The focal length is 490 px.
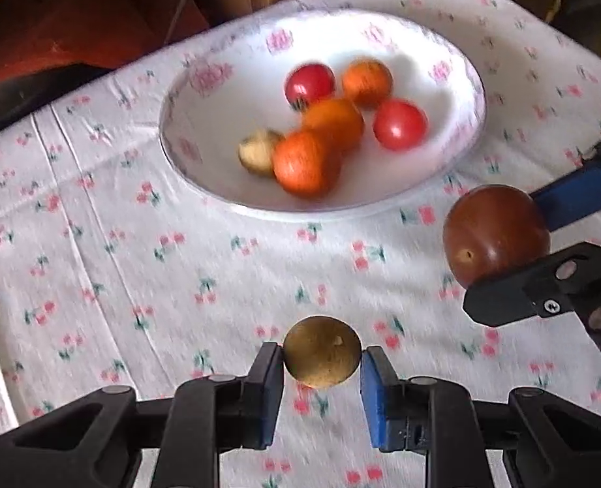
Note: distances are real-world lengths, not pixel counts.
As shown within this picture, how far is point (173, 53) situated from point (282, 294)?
0.712 feet

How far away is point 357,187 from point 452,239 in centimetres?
8.7

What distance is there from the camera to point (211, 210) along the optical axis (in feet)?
0.853

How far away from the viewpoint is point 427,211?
0.244 metres

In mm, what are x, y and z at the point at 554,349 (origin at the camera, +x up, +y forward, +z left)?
(-47, 191, -112)

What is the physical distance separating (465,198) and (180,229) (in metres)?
0.151

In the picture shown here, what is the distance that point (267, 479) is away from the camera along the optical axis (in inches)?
6.82

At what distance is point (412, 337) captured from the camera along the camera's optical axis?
8.06 inches

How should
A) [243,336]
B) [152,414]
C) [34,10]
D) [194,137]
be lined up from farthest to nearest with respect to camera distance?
[34,10] → [194,137] → [243,336] → [152,414]

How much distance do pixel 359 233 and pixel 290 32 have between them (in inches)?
6.37

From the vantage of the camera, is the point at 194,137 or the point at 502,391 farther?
the point at 194,137

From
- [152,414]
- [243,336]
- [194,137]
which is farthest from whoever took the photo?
[194,137]

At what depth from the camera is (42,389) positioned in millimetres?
201

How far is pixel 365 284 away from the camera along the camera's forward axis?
0.224m

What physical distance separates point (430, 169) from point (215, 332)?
0.131m

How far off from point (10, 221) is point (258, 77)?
0.186 metres

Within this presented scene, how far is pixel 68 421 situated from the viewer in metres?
0.079

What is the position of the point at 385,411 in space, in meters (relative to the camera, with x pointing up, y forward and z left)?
(-0.040, 0.111, -0.020)

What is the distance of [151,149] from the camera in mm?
292

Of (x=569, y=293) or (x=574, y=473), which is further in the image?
(x=569, y=293)

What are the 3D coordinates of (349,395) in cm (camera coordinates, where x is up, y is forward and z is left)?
(-6.2, 19.3, -2.0)

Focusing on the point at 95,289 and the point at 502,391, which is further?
the point at 95,289

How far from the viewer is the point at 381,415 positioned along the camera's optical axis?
0.112 meters
